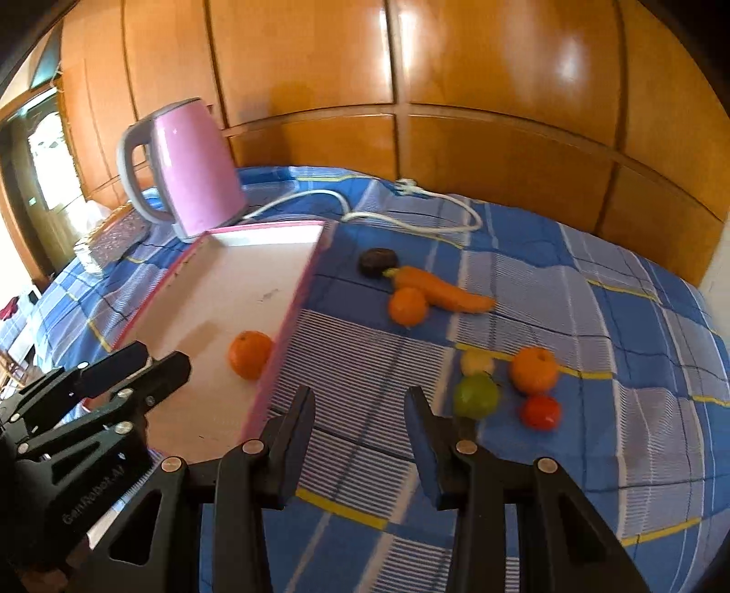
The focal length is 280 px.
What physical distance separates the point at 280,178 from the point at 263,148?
8.7cm

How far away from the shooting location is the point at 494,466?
67mm

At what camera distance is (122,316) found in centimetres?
28.6

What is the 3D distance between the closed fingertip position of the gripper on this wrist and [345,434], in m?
0.068

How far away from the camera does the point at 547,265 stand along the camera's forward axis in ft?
0.954

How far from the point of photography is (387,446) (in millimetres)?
173

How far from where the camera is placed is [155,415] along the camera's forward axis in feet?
0.617

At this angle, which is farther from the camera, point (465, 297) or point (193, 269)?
point (193, 269)

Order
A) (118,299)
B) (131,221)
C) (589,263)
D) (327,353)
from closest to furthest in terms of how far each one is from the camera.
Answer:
(327,353)
(589,263)
(118,299)
(131,221)

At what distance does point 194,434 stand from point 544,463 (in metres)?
0.223

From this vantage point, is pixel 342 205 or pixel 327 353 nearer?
pixel 327 353

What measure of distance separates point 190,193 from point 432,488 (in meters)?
0.469

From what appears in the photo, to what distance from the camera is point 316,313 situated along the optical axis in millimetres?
268

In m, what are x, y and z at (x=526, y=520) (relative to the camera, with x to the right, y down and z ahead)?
(0.048, 0.058, 0.054)

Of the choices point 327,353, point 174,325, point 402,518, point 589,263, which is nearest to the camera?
point 402,518

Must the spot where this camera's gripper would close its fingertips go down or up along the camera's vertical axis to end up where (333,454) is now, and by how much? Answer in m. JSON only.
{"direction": "down", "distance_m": 0.054}

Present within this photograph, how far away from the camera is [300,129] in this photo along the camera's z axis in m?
0.442

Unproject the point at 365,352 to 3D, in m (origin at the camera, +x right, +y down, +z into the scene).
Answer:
(0.005, 0.028, 0.233)

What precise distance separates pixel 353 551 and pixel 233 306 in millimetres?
252

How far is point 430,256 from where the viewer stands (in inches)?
12.44

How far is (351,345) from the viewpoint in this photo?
0.785 feet

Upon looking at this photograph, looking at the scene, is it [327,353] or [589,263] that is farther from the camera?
[589,263]

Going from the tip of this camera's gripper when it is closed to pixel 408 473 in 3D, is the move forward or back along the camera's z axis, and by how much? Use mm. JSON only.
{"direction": "forward", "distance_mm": 29}

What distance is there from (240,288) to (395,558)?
0.294m

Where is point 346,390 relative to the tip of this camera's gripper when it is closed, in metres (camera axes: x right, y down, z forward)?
(-0.010, 0.018, 0.079)

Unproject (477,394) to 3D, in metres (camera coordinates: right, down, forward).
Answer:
(0.079, 0.051, 0.171)

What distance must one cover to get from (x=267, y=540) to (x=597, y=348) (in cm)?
32.3
